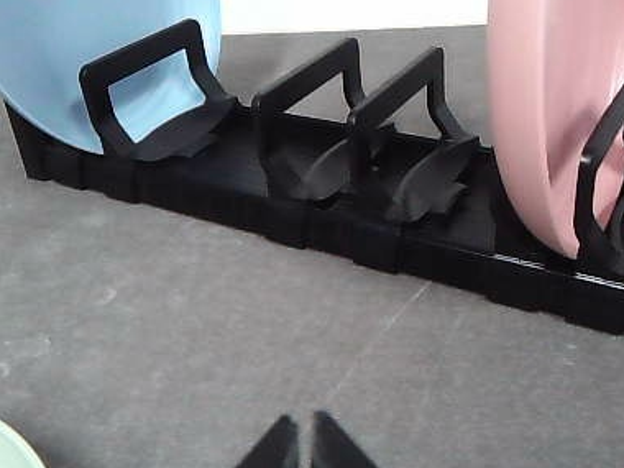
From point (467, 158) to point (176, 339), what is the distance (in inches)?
7.71

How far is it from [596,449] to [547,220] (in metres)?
0.086

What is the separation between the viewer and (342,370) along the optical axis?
12.13 inches

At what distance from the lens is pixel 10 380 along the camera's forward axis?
1.037ft

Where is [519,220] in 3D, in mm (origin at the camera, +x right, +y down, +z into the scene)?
(90, -6, 323)

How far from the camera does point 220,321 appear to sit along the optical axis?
0.342 m

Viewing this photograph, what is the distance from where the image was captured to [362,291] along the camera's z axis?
354 mm

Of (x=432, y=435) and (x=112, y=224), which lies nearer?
(x=432, y=435)

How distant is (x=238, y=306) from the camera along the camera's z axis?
35.1 centimetres

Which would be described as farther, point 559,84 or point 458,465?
point 559,84

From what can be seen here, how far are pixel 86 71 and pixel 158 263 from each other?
4.80 inches

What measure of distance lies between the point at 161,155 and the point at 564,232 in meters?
0.256

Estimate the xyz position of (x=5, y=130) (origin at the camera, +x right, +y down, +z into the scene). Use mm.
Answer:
(-227, -76, 552)

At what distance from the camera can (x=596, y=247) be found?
314mm

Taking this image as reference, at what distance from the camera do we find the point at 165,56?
47.2 cm

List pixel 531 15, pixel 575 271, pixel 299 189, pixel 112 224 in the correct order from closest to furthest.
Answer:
pixel 531 15, pixel 575 271, pixel 299 189, pixel 112 224

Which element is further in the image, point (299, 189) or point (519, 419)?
point (299, 189)

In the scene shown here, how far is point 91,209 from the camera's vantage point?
0.440m

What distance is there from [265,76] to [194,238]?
24.9 centimetres

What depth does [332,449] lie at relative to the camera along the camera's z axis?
4.27 inches

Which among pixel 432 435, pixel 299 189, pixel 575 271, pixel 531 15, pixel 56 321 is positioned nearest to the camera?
pixel 531 15

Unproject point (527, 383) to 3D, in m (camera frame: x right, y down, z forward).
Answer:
(0.086, 0.060, 0.296)
